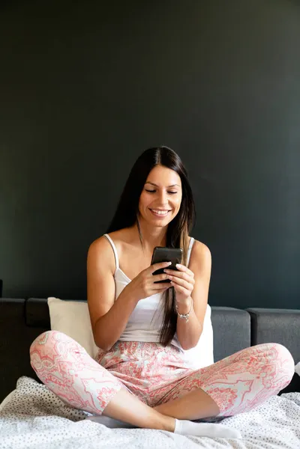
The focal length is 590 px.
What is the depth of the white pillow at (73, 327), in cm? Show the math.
Opposite edges: (48, 298), (95, 358)
Actual size ≈ 33.2 cm
Size in the image = √((95 - 48)² + (358 - 298)²) = 76 px
Depth = focal length · actual size / size in the image = 590 · 33.2 / 76 = 257.7 cm
